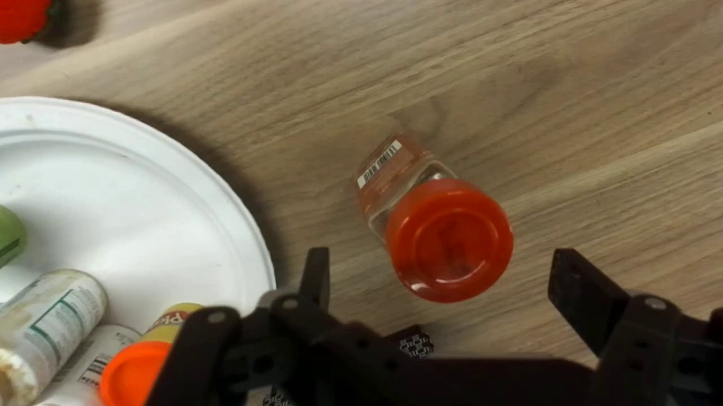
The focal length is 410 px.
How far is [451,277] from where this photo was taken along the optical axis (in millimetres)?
147

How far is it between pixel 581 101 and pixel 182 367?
0.807 ft

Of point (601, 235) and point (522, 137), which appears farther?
point (601, 235)

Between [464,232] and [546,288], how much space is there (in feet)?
0.569

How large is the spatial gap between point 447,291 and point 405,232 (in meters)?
0.028

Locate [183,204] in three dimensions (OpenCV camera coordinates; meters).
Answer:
(-0.103, -0.001, 0.236)

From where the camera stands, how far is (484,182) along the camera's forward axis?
0.254 metres

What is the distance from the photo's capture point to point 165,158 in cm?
21.1

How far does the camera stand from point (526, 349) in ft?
0.981

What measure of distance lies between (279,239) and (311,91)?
91 millimetres

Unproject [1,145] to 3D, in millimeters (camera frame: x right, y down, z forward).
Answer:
(-183, -31, 210)

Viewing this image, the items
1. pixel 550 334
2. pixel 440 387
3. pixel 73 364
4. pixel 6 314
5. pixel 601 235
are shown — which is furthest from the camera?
pixel 550 334

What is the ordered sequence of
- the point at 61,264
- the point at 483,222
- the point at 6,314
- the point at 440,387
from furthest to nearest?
the point at 61,264 → the point at 6,314 → the point at 483,222 → the point at 440,387

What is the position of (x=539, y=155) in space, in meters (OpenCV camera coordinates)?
(0.107, -0.031, 0.251)

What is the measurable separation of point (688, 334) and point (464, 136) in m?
0.155

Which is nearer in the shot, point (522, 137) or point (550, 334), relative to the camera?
point (522, 137)

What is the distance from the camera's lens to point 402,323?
281 mm

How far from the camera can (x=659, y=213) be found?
0.893 feet

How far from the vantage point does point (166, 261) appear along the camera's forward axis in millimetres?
249

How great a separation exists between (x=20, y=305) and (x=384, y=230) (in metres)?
0.187

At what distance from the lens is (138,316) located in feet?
0.850

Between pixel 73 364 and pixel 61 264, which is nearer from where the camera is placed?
pixel 73 364

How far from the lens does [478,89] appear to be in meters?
0.235
